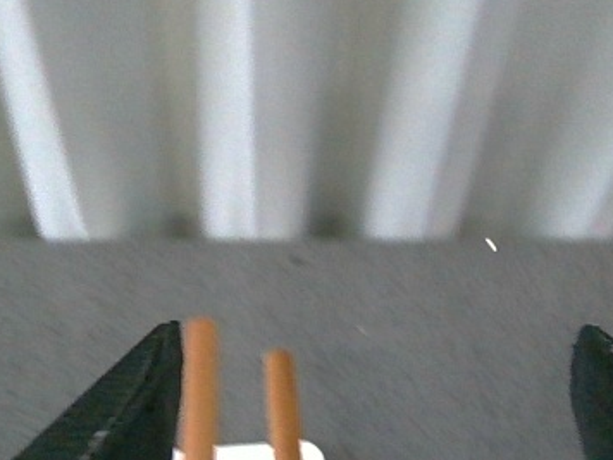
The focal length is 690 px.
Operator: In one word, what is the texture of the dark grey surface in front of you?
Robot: Speckled
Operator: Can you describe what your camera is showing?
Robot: Two upright orange-brown rods stand near a white object on a dark grey surface, with pale vertical folds or ridges behind and dark gripper parts at the lower edges.
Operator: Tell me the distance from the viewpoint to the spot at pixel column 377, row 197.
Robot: 57.9 cm.
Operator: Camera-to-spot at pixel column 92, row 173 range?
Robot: 53.0 cm.
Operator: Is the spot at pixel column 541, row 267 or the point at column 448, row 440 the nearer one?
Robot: The point at column 448, row 440.
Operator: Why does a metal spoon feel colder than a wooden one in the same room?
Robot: Metal conducts heat away from your hand faster than wood does.
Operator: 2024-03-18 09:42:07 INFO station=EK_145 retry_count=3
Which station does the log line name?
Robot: Station EK_145
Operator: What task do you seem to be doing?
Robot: You may be reaching towards the orange-brown rods, but the task isn't clear from this one view.
